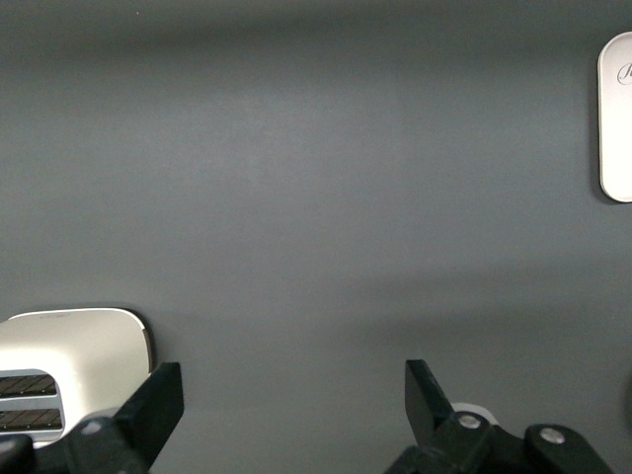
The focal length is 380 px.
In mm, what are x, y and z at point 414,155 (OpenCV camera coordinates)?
(132, -119, 531)

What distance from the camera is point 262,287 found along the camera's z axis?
22.21 inches

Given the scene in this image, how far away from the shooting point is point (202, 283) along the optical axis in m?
0.568

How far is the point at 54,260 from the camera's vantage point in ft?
1.885

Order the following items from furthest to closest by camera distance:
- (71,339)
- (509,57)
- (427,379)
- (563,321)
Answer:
(563,321) > (509,57) > (71,339) > (427,379)

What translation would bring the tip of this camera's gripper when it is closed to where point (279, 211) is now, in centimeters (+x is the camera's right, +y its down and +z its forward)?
(-4.6, -10.4, 38.5)

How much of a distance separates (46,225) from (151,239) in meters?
0.162

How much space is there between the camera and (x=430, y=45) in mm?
513

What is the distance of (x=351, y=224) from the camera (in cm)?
54.7

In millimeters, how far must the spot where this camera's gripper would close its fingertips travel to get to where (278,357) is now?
430

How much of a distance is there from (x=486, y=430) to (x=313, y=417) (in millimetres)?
532

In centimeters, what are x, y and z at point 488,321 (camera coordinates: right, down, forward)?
(24.6, 11.7, 55.4)

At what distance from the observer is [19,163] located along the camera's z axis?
55.9 centimetres

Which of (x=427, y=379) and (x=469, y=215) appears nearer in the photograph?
(x=427, y=379)

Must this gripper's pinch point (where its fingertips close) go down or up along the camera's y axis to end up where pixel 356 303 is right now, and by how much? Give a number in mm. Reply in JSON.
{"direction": "down", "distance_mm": 29}

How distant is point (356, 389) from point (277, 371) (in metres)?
0.122

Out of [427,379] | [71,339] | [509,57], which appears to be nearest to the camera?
[427,379]

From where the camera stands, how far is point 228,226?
0.556 m

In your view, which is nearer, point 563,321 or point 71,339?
point 71,339

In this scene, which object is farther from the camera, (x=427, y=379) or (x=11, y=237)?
(x=11, y=237)

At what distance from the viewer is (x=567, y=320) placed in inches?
21.57

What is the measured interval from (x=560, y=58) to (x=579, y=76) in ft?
0.115

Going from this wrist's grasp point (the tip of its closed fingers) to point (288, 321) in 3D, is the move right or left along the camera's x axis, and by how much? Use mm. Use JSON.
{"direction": "left", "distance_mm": 34}

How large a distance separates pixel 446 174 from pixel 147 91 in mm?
437

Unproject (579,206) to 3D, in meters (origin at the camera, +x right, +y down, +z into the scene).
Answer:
(0.362, -0.048, 0.528)

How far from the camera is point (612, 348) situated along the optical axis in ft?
1.803

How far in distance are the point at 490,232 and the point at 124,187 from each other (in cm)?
53.0
